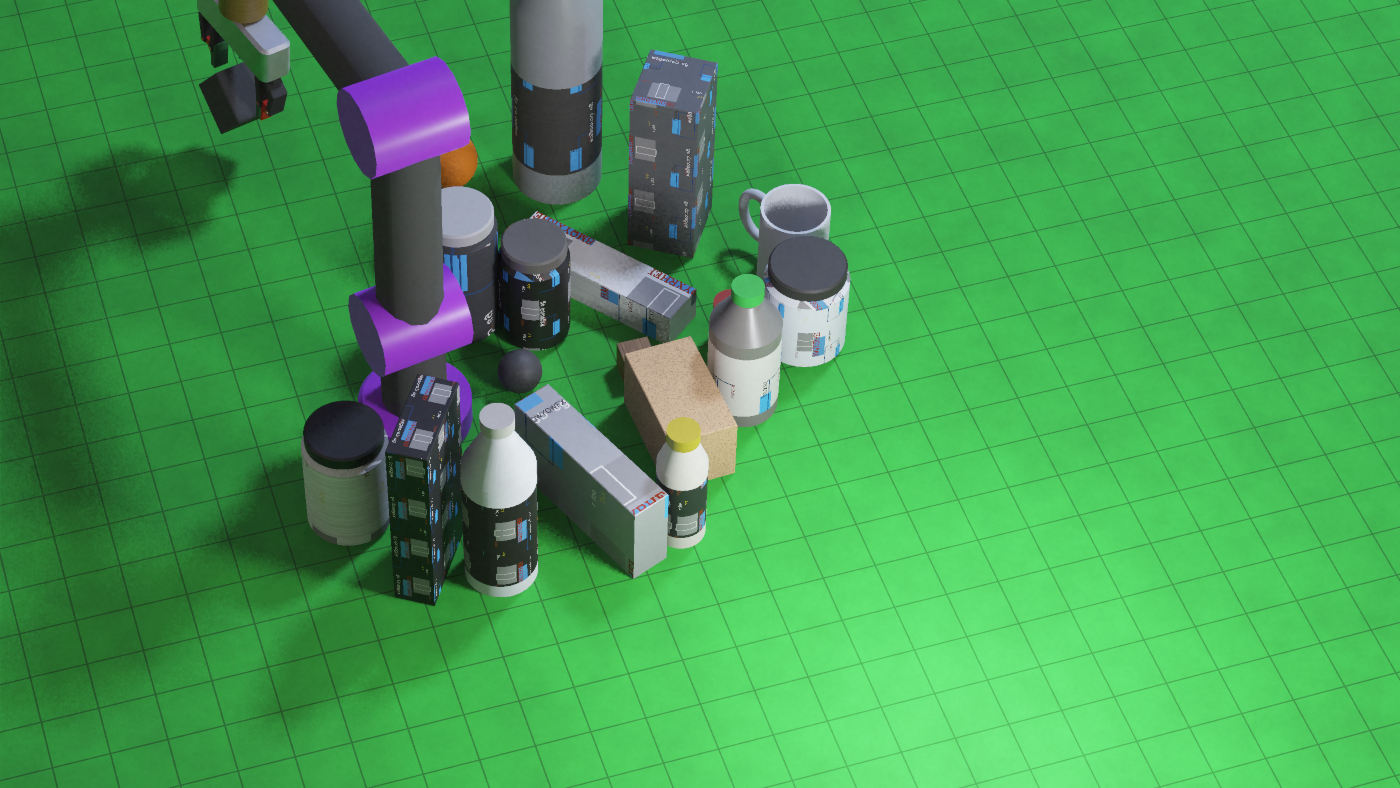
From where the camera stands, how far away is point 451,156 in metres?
3.232

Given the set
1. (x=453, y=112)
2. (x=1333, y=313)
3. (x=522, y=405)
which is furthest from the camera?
(x=1333, y=313)

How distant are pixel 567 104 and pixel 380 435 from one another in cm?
43.5

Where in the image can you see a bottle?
(684, 482)

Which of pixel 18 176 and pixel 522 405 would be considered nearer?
pixel 522 405

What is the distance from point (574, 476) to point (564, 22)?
441mm

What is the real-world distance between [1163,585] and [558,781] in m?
0.578

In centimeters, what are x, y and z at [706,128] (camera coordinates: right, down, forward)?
(0.6, -25.0, 313.5)

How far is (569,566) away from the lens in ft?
9.726

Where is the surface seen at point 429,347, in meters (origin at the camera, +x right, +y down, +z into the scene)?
(-0.240, -0.041, 2.946)

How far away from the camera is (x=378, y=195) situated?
281.4cm

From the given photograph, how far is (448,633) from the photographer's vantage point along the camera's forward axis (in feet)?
9.552

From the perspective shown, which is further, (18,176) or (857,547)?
(18,176)

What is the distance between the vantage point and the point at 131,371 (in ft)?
10.181

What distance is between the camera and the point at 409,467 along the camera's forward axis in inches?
109.98

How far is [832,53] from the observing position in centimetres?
341.8

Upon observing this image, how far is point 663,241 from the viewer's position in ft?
10.537

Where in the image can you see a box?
[594,482]

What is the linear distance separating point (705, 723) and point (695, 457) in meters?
0.233
